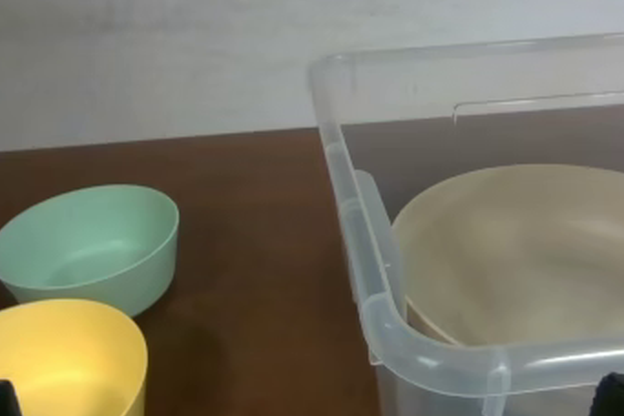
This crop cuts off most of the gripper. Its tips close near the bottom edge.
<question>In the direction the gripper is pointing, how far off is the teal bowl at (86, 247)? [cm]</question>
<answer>29.5cm.</answer>
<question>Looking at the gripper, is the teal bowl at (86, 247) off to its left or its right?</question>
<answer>Left.</answer>
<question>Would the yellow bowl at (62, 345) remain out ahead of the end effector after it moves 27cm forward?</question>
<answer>No.</answer>
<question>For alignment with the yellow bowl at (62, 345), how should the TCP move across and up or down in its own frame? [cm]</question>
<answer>Left 13.4cm, down 13.7cm.</answer>
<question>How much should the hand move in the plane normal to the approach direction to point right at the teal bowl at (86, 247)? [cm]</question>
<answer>Left 16.3cm, down 14.5cm.</answer>
